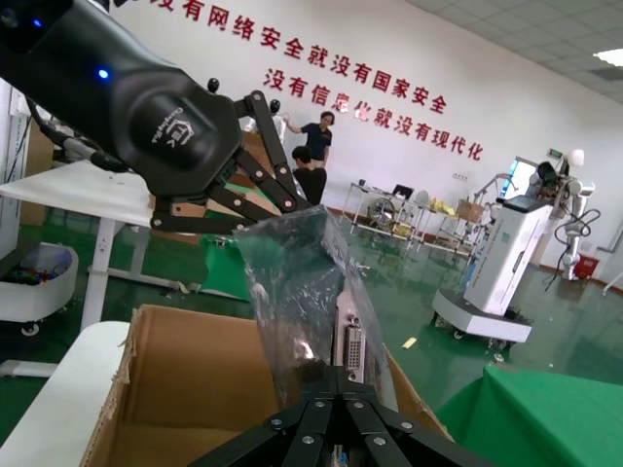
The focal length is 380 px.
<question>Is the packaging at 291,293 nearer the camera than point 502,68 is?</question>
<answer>yep</answer>
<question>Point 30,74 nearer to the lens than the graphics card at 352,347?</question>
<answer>nope</answer>
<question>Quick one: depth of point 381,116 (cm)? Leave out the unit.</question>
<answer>573.0</answer>
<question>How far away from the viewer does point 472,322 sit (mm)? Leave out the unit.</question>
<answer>2801</answer>
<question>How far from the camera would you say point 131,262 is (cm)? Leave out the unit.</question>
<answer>253.0</answer>
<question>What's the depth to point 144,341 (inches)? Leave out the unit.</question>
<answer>17.0</answer>
